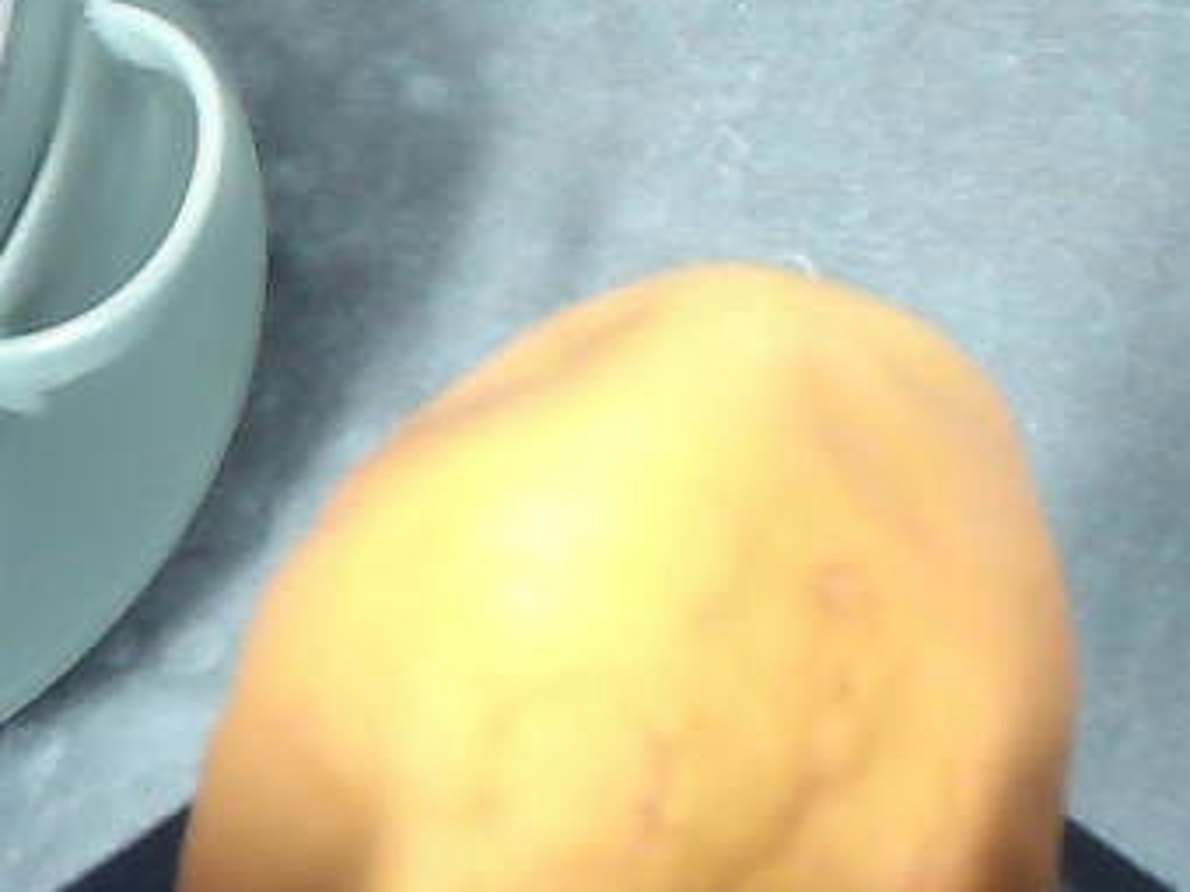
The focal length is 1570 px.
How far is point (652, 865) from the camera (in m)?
0.090
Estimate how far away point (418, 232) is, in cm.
39.7
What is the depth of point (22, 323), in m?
0.270
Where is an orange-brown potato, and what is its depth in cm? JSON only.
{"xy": [642, 823], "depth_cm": 9.0}
